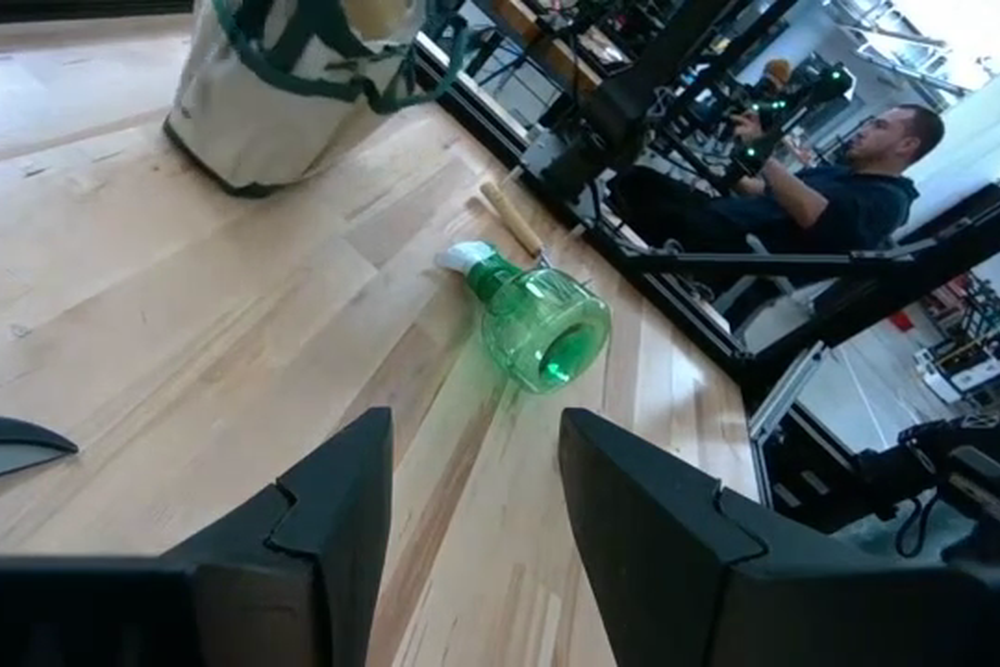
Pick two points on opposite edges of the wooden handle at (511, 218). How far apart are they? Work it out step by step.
Physical span ≈ 9.9 cm
Edge pixels: (483, 184), (540, 253)
Span in pixels = sqrt((540 - 483)^2 + (253 - 184)^2) = 89 px
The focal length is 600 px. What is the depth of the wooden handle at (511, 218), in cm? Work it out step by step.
Distance = focal length * physical span / span in pixels = 600 * 9.9 / 89 = 66.7 cm
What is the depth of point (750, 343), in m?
0.83
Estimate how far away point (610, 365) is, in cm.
60.5
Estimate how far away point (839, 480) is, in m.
0.82
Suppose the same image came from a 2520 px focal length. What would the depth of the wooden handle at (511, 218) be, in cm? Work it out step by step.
Distance = focal length * physical span / span in pixels = 2520 * 9.9 / 89 = 280.3 cm
